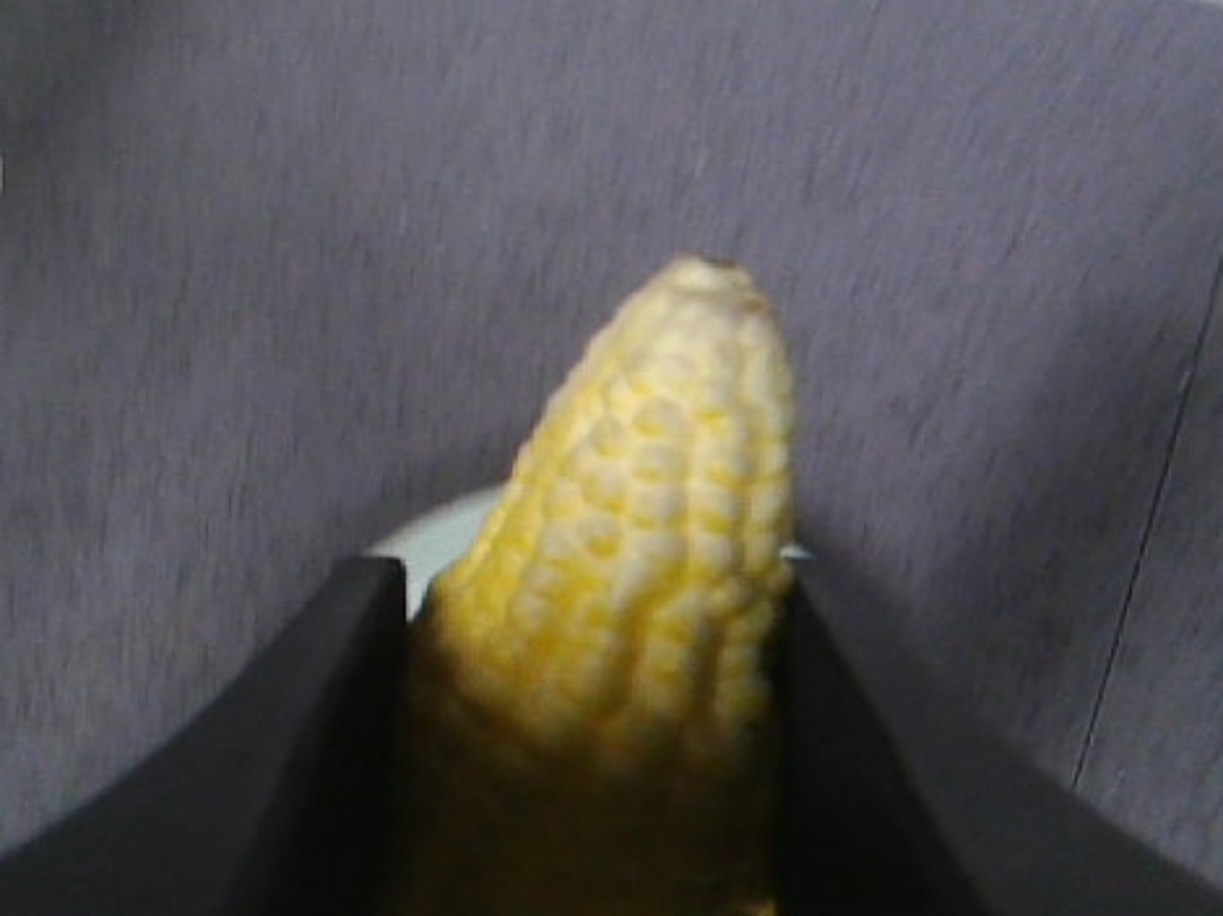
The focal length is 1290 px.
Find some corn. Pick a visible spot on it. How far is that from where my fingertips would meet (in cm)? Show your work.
Where the fingertips would meet: at (595, 655), depth ≈ 12.0 cm
Corn: at (586, 724), depth ≈ 10.0 cm
Ahead = object depth − fingertip depth = 10.0 − 12.0 = -2.0 cm
Right of the fingertips ≈ -0.1 cm
Down from the fingertips ≈ 0.0 cm
Straight-line distance = √(ahead² + right² + down²) = √((-2.0)² + (-0.1)² + 0.0²) = 2.0 cm
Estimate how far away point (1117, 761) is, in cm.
36.7
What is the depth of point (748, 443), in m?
0.110
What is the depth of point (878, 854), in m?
0.082
